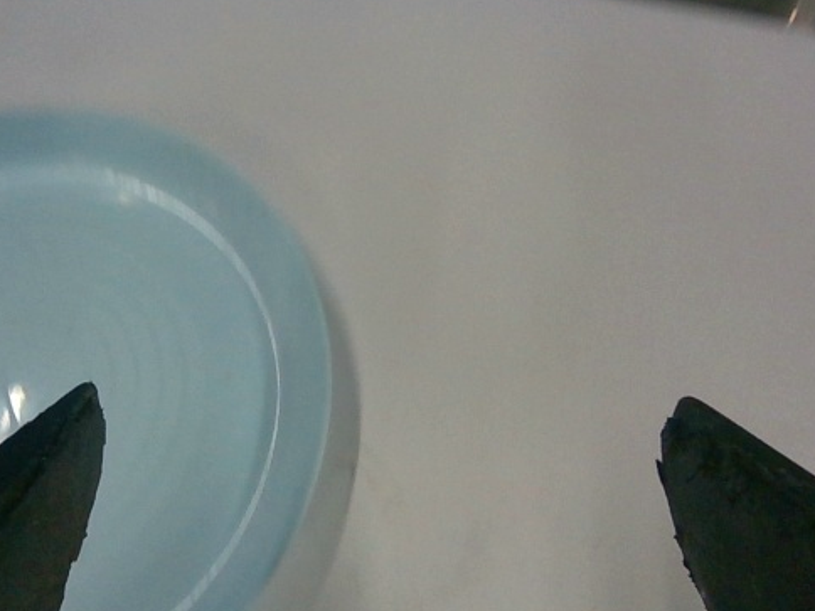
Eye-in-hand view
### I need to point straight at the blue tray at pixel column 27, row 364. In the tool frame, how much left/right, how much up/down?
It's 9.5 centimeters to the left and 5.5 centimeters down.

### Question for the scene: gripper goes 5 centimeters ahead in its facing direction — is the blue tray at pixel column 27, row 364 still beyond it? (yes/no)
yes

